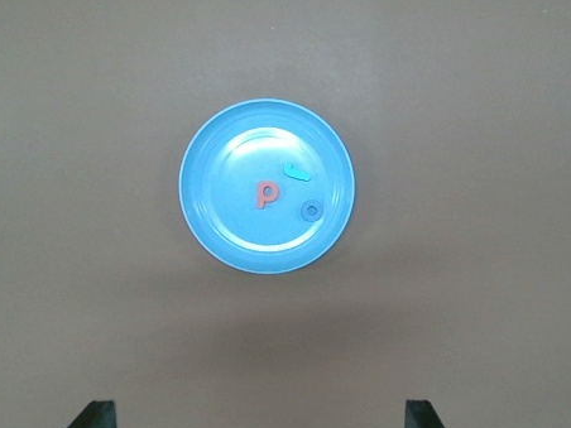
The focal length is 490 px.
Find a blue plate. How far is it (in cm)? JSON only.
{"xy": [268, 171], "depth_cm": 56.8}
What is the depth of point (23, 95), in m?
0.56
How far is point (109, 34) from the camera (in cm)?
55.2
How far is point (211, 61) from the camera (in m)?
0.56
